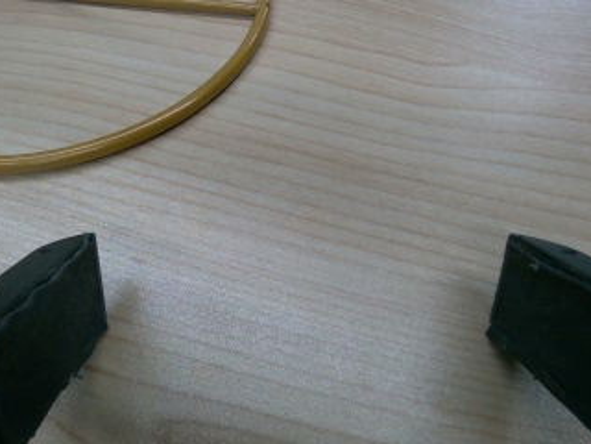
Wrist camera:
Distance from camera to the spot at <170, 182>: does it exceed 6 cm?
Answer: Yes
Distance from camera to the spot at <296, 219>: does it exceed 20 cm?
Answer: No
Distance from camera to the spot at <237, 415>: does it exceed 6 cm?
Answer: Yes
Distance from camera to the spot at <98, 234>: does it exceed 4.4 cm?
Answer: Yes
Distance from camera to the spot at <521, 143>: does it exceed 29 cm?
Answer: No
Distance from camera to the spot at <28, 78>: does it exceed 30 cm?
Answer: No
